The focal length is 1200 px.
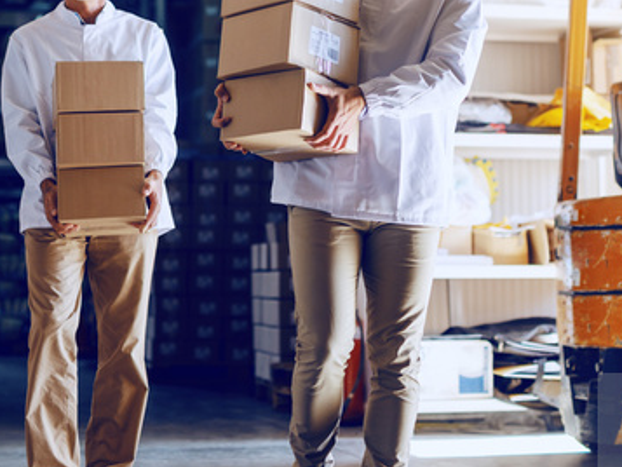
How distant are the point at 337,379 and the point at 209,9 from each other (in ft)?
25.2

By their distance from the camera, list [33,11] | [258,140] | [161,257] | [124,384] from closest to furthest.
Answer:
1. [258,140]
2. [124,384]
3. [161,257]
4. [33,11]

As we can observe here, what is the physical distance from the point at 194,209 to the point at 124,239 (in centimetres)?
628

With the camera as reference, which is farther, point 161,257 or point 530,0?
point 161,257

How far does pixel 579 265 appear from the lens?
4946 mm

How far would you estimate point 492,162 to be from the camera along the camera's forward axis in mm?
7492

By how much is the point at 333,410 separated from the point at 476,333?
3737 mm

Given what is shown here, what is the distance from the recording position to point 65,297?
3.92 metres

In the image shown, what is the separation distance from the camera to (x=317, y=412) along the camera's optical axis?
3380 millimetres

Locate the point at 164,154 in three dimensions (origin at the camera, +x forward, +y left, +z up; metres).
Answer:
(4.05, 0.50, 0.27)

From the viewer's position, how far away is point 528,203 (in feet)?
24.8

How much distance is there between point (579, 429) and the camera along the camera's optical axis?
516cm

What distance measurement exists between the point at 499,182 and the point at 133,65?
4120 millimetres

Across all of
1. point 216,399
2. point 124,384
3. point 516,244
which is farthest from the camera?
point 216,399

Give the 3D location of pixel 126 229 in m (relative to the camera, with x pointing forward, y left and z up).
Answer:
(3.93, 0.60, 0.01)

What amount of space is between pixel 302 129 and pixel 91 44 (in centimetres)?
125

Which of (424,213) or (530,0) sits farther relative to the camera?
(530,0)

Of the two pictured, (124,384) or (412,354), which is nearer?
(412,354)

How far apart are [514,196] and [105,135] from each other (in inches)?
166

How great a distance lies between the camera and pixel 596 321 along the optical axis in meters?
4.87

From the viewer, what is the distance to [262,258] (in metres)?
8.35

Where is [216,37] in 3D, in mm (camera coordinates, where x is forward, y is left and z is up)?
(10747, 851, 1772)

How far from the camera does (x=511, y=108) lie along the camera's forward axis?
7076mm
